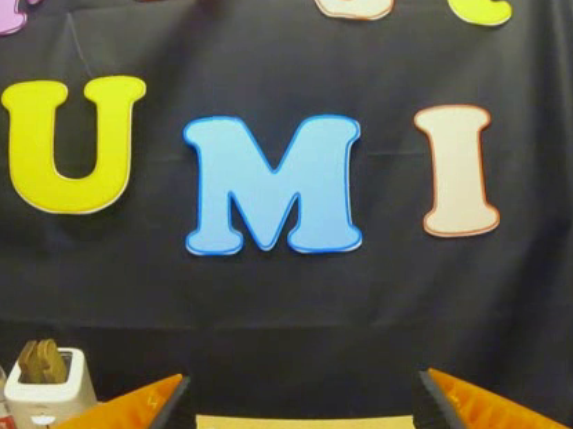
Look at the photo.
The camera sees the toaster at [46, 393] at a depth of 0.543 m.
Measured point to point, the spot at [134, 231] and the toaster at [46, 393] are 0.405 m apart.
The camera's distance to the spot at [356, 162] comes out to 0.853 m.
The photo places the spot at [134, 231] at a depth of 0.842 m.
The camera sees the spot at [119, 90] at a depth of 0.824 m.
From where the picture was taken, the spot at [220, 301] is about 0.853 m away.
